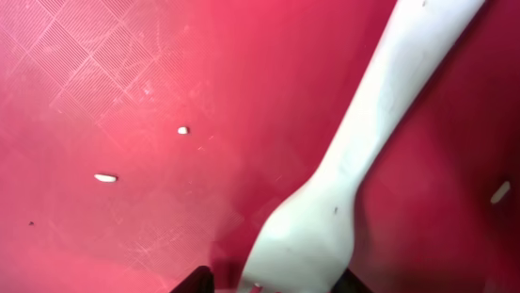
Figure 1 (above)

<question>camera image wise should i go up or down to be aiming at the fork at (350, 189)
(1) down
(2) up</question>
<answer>2</answer>
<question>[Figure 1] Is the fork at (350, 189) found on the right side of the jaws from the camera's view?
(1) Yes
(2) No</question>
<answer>1</answer>
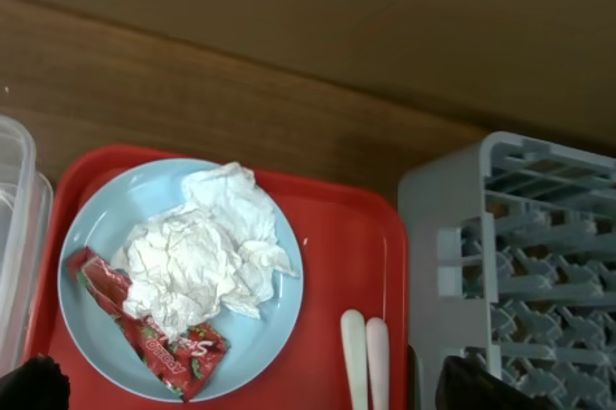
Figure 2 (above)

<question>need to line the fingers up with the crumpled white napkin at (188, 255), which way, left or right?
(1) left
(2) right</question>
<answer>1</answer>
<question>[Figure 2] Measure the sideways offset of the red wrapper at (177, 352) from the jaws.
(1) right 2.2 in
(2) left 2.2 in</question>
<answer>2</answer>
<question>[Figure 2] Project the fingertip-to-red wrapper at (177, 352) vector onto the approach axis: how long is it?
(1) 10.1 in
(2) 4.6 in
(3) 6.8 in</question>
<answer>3</answer>
